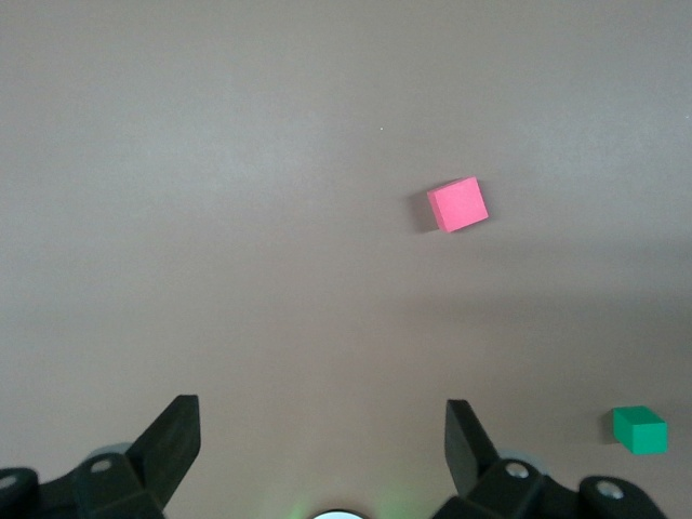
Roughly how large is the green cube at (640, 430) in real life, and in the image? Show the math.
Physical size ~ 7.0 cm
Edges: (640, 407), (640, 453)
Apparent size = 453 - 407 = 46 px
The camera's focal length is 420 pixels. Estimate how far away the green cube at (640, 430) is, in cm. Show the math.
Depth = focal length * physical size / apparent size = 420 * 7.0 / 46 = 63.9 cm
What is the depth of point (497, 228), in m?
0.629
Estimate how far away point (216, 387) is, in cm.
69.0
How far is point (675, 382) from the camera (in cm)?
65.8
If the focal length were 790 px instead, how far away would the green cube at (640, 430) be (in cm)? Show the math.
Depth = focal length * physical size / apparent size = 790 * 7.0 / 46 = 120.2 cm
